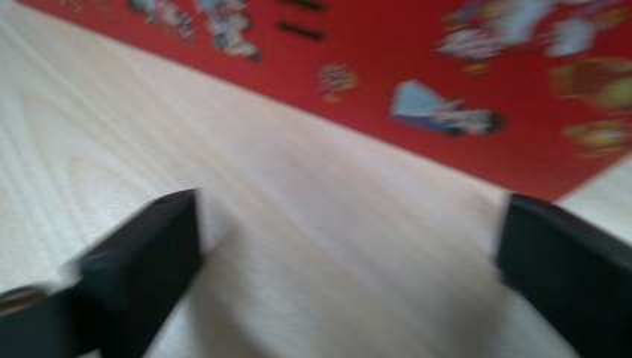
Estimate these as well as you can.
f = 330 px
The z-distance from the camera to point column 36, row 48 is 14.0 centimetres.
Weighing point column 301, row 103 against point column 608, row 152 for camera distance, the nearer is point column 608, row 152.
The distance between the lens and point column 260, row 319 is 8.9 centimetres.
